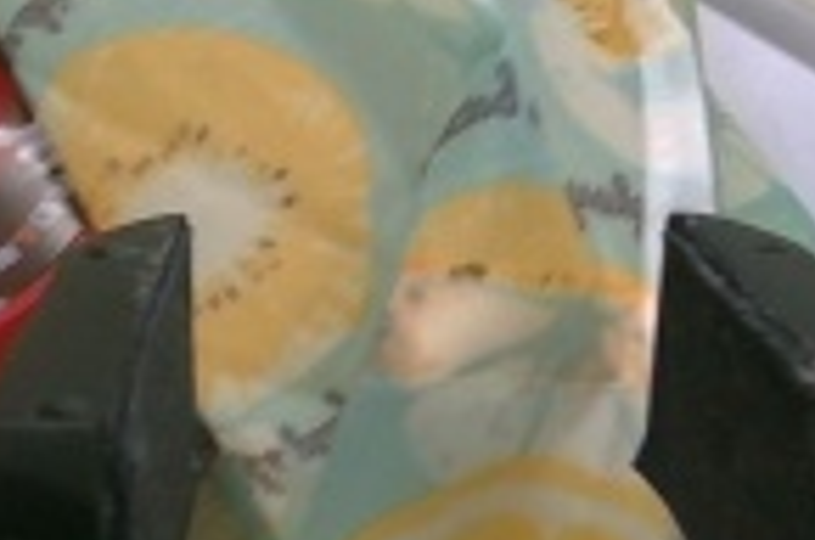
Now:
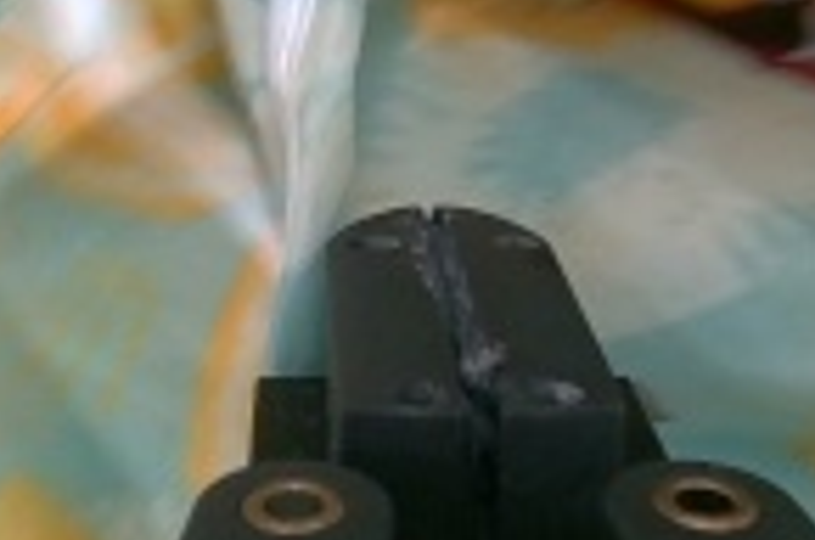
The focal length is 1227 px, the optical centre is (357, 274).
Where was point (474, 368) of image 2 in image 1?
on the gripper
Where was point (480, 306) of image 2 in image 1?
on the gripper
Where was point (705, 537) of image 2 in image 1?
on the gripper
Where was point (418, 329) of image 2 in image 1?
on the gripper
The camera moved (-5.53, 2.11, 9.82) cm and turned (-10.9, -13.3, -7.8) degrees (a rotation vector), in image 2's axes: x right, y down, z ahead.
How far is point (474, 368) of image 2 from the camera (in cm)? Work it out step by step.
In image 1: it moves with the camera, so can't triangulate
Depth by eye ~ 8.4 cm
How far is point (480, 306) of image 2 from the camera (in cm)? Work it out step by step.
In image 1: it moves with the camera, so can't triangulate
Depth by eye ~ 9.0 cm
